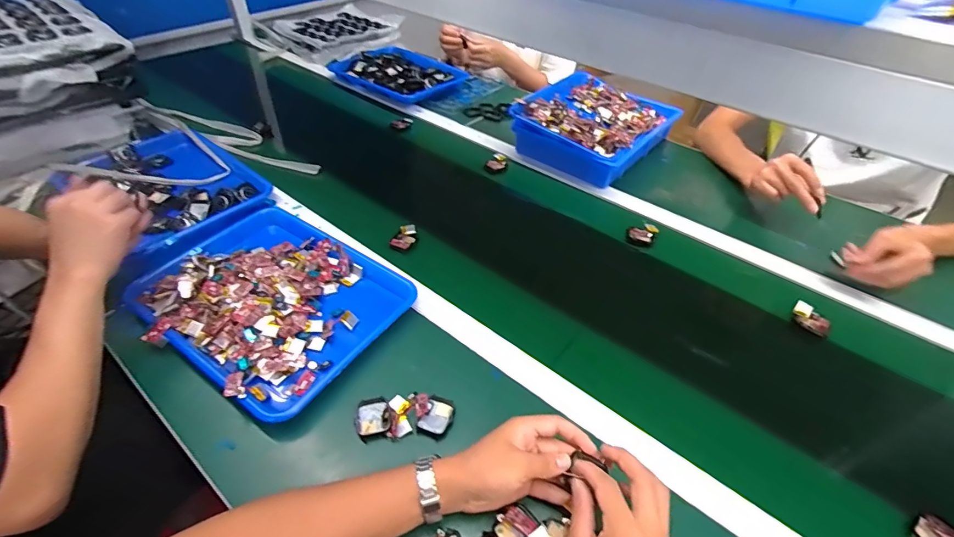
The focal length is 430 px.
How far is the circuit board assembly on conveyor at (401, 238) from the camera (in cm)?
71.9
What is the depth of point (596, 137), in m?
0.92
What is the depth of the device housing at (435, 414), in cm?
49.8
